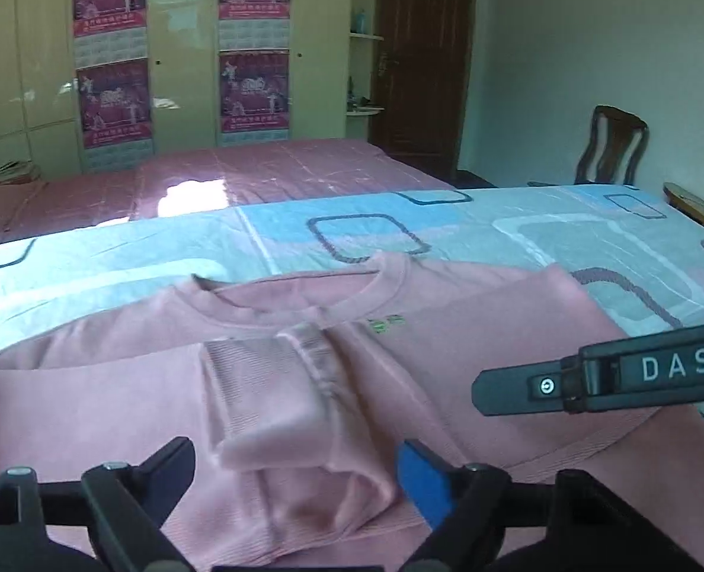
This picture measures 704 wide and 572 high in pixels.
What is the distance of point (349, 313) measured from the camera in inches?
11.60

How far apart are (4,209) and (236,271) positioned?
1493 millimetres

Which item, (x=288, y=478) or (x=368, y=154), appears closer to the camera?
(x=288, y=478)

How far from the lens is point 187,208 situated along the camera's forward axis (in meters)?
1.062

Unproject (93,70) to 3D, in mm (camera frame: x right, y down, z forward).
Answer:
(-1258, -1160, 1788)

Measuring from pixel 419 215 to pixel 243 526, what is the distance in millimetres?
406

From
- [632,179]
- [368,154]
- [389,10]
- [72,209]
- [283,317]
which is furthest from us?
[389,10]

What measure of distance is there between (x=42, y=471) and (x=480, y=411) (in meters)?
0.227

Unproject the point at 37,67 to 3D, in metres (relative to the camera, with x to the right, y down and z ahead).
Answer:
(-1.529, -1.195, 1.630)

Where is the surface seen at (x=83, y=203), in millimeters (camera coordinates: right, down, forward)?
(-904, -310, 1298)

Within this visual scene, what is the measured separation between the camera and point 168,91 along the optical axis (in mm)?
2018

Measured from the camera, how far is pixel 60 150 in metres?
1.893

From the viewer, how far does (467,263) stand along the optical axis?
1.282ft

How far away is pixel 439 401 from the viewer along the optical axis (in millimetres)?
230

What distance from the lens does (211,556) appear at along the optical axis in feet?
0.469

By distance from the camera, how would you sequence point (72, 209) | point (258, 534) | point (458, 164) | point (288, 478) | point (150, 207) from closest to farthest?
point (258, 534)
point (288, 478)
point (150, 207)
point (72, 209)
point (458, 164)

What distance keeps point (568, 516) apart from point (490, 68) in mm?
3658

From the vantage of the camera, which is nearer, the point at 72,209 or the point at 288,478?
the point at 288,478

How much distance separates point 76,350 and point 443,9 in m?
3.507

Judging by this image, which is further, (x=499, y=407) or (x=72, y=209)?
(x=72, y=209)

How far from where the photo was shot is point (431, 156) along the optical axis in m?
3.411

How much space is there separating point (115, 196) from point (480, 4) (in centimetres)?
312.6

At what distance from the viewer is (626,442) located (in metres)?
0.218
